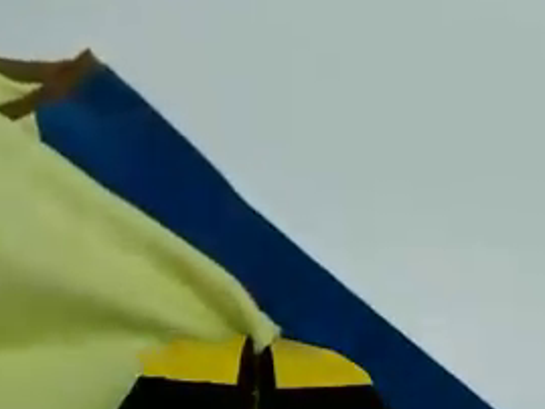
In camera coordinates, point (37, 199) has a depth of fourteen centimetres.
The camera is separated from point (183, 169) by eighteen centimetres.
Measured from the camera, the farther of point (485, 270) and point (343, 84) is point (343, 84).
The distance from the camera to point (531, 213) comes out to sixteen centimetres.
The distance from point (37, 199) to point (327, 199) is eleven centimetres.
